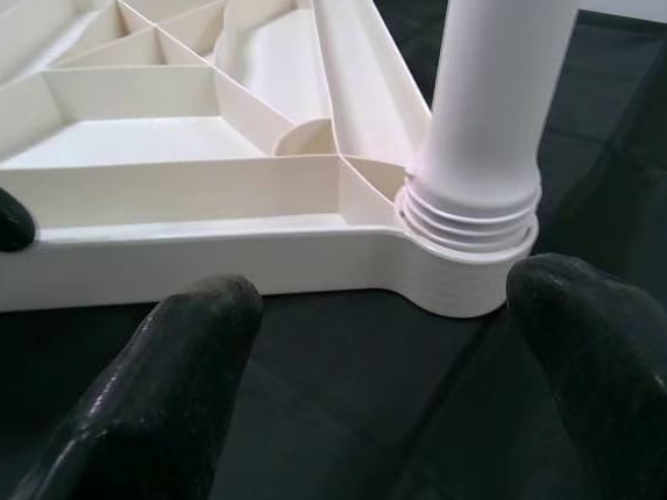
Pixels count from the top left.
(1) how far between pixel (363, 298) and pixel (601, 314)
Measure in metres.
Solution: 0.121
(2) Which is the far one, pixel (363, 298) or pixel (498, 16)?
Solution: pixel (363, 298)
(3) What's the camera depth reading for pixel (604, 322)? Measure in metres.
Solution: 0.069
(4) What's the distance to pixel (465, 433) from the camera position? Measure in metres.
Solution: 0.146
(5) In terms of distance to the camera, which is greater: pixel (601, 314) or pixel (278, 298)?
Solution: pixel (278, 298)
(6) how far away is pixel (278, 298) from pixel (465, 433)
Measure in metres.
Solution: 0.084
